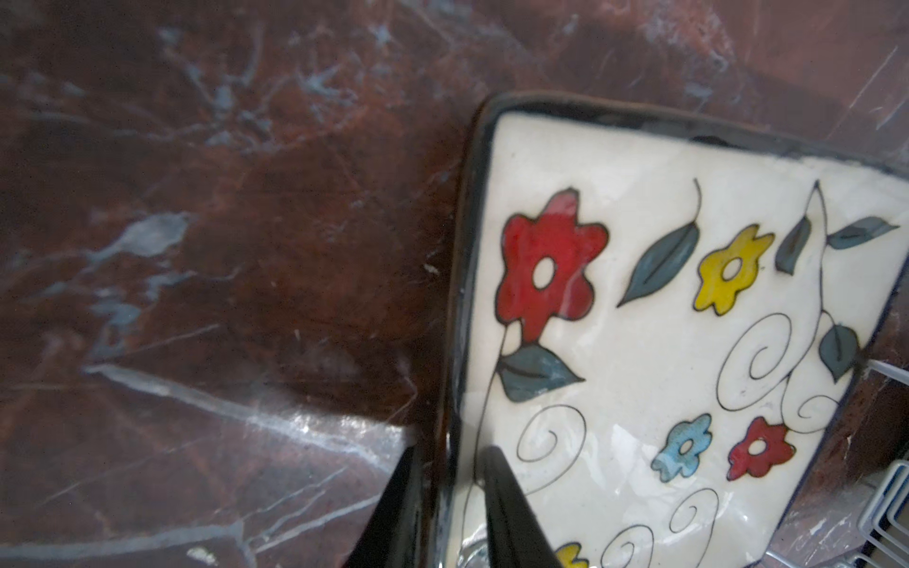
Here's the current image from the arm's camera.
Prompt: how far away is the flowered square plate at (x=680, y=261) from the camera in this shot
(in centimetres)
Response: That's 10.4 cm.

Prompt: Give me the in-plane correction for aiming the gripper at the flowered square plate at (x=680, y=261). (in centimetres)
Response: Roughly 7.6 cm to the right and 4.7 cm up.

